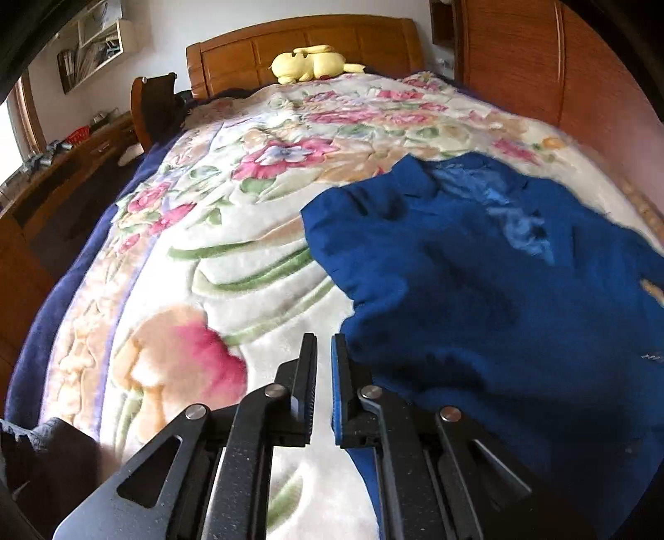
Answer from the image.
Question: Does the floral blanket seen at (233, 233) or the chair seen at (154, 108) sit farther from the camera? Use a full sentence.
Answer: From the camera's viewpoint, the farther of the floral blanket seen at (233, 233) and the chair seen at (154, 108) is the chair.

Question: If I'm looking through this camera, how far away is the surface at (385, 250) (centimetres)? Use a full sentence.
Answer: Along the camera's viewing axis, the surface at (385, 250) is 18.6 centimetres out.

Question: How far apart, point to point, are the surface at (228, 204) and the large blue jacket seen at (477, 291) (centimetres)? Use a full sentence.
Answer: The actual distance between the surface at (228, 204) and the large blue jacket seen at (477, 291) is close to 33.1 centimetres.

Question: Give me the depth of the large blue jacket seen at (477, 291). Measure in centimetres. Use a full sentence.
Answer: Relative to the camera, the large blue jacket seen at (477, 291) sits at a depth of 16.2 centimetres.

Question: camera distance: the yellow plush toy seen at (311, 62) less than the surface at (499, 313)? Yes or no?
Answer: No.

